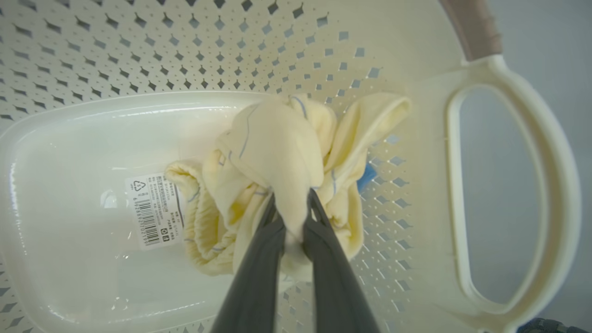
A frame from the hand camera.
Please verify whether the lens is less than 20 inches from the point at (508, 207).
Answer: yes
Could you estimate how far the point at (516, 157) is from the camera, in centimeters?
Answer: Seen from the camera, the point at (516, 157) lies at a depth of 32.8 centimeters.
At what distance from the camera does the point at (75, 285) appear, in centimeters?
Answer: The depth of the point at (75, 285) is 14.4 centimeters.
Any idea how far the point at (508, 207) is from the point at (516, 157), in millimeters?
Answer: The estimated distance from the point at (516, 157) to the point at (508, 207) is 77 millimeters.
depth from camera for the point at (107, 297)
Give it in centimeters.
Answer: From the lens, the point at (107, 297) is about 15.0 centimeters away.
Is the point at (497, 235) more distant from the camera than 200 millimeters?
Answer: yes
